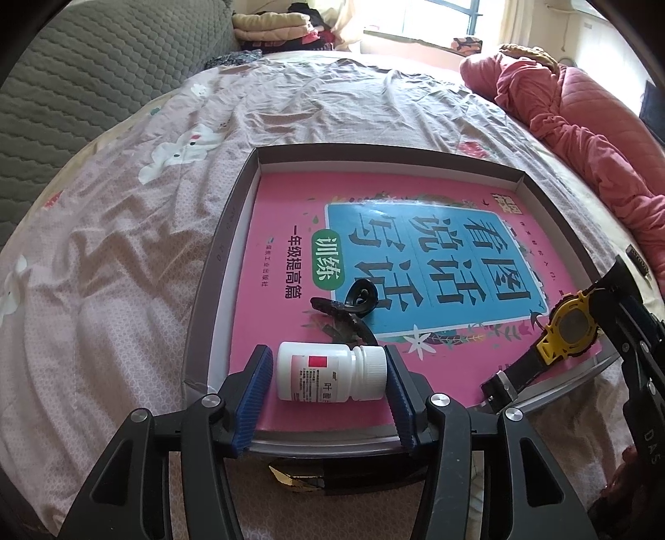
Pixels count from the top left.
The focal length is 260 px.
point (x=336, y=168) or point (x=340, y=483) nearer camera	Point (x=340, y=483).
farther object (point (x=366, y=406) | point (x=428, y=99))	Point (x=428, y=99).
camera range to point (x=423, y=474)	3.6 inches.
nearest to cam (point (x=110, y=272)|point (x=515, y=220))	Point (x=110, y=272).
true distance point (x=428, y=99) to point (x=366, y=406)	24.3 inches.
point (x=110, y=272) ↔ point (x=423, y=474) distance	10.2 inches.
